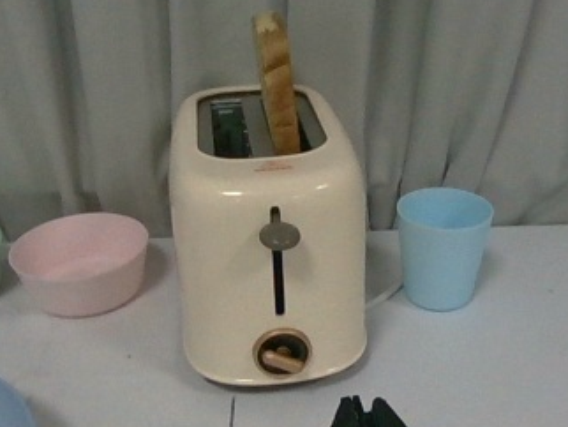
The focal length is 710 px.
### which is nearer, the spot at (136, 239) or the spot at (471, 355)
spot at (471, 355)

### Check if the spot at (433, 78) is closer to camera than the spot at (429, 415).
No.

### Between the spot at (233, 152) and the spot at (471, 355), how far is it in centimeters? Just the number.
23.5

